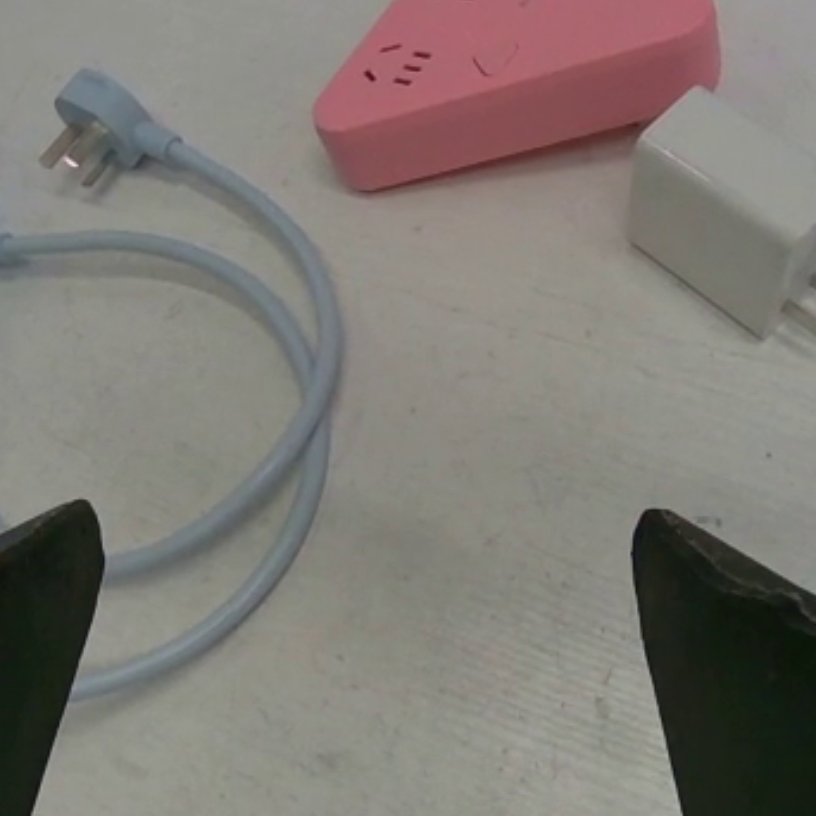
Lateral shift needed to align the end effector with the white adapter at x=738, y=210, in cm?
Around 9.7 cm right.
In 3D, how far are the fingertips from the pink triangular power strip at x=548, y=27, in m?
0.220 m from the fingertips.
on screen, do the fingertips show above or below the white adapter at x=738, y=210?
In the frame, the fingertips are below the white adapter at x=738, y=210.
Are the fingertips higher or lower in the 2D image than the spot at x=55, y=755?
The fingertips are higher in the 2D image.
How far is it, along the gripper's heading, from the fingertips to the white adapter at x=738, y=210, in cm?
About 12.4 cm along the axis.
